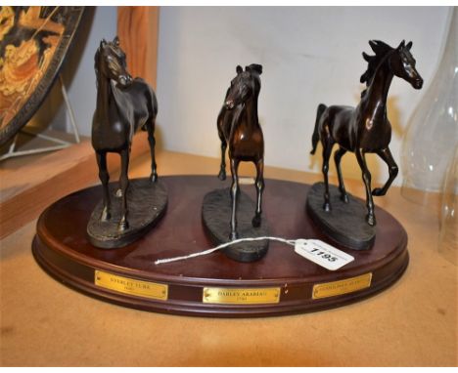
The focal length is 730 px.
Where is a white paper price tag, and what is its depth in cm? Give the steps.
Pixel: (322, 254)
Edges: (295, 244), (349, 262)
Size in the image = √((349 − 295)² + (262 − 244)²) = 57 px
Real size ≈ 5.5 cm
Distance from the camera = focal length × real size ÷ size in the image = 730 × 5.5 ÷ 57 = 70.4 cm
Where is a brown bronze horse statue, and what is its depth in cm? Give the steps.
Pixel: (366, 120)
Edges: (327, 210), (401, 42)
Size in the image = √((401 − 327)² + (210 − 42)²) = 184 px
Real size ≈ 17.9 cm
Distance from the camera = focal length × real size ÷ size in the image = 730 × 17.9 ÷ 184 = 71.0 cm
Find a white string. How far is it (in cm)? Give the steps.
Pixel: (223, 246)
Edges: (155, 261), (295, 239)
Size in the image = √((295 − 155)² + (261 − 239)²) = 142 px
Real size ≈ 13.8 cm
Distance from the camera = focal length × real size ÷ size in the image = 730 × 13.8 ÷ 142 = 70.9 cm
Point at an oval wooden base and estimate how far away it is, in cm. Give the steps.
Pixel: (214, 269)
Edges: (32, 246), (405, 267)
Size in the image = √((405 − 32)² + (267 − 246)²) = 374 px
Real size ≈ 34.3 cm
Distance from the camera = focal length × real size ÷ size in the image = 730 × 34.3 ÷ 374 = 66.9 cm
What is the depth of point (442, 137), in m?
0.897
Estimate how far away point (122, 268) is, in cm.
64.9
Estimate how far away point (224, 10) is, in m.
0.965
